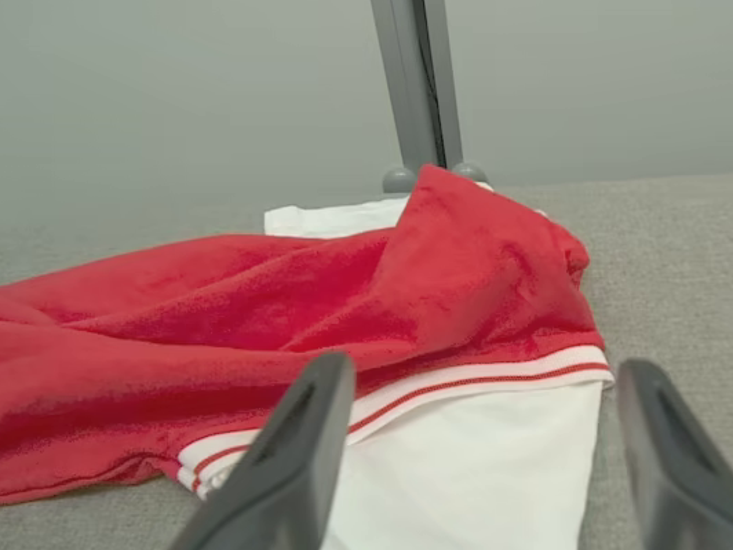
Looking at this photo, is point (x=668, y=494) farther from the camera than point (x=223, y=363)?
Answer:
no
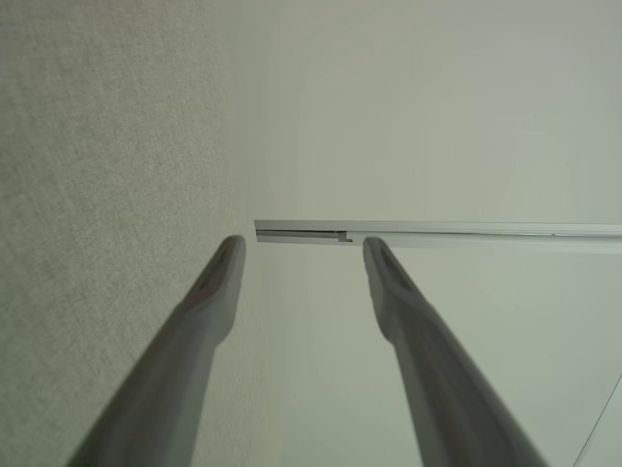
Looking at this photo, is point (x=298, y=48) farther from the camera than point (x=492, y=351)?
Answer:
no
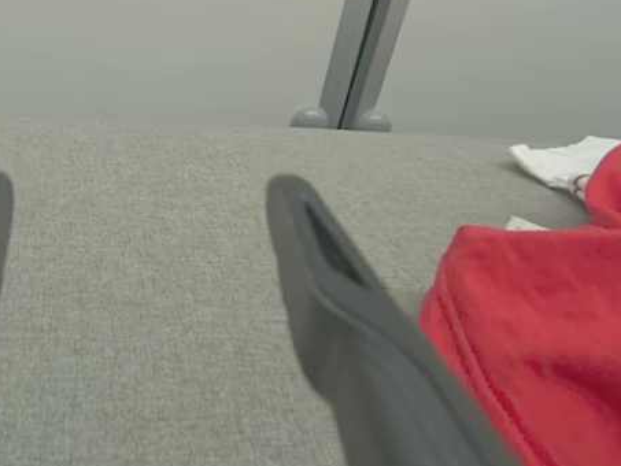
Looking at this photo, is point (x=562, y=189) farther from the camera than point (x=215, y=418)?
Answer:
yes
